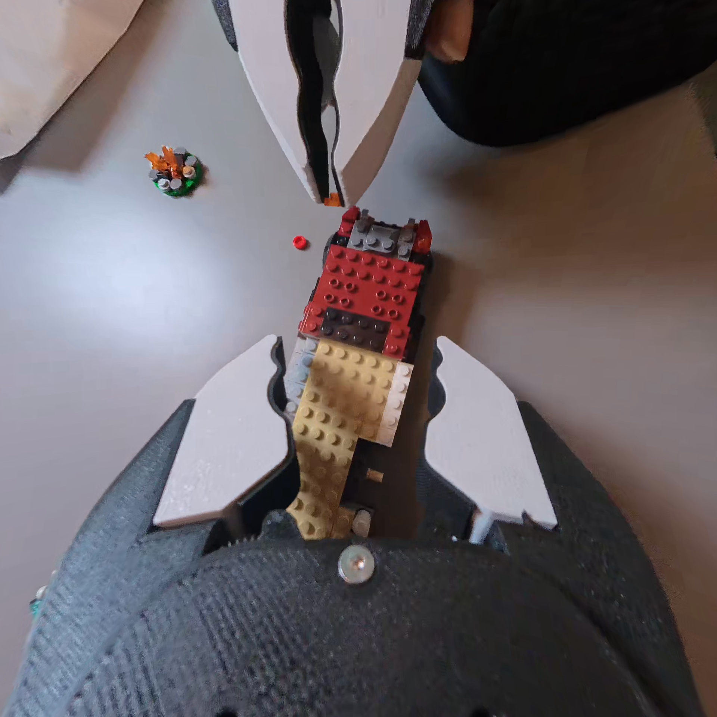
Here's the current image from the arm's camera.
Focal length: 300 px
Input: what is distance between the point at (642, 477) and the point at (102, 314)
Report lengths in inches. A rough figure will do.
Output: 12
Input: Give me the range from the camera to the pale grey tabletop at (116, 295). Report lengths in inches. A rough figure will do.
Output: 7
Input: Would the point at (140, 342) be farther from the viewpoint than the point at (453, 36)?
Output: Yes
Input: Which one is more distant from the lens: the point at (384, 307) or the point at (549, 68)?
Output: point at (549, 68)
Input: So is the point at (275, 412) further from the camera than 7 inches, would you say?
Output: No
Input: What's the camera's distance to the point at (102, 314)? Report lengths in inches. A rough figure will do.
Output: 7
Input: the depth at the point at (642, 477)? Report lengths in inches. A rough figure will do.
Output: 6
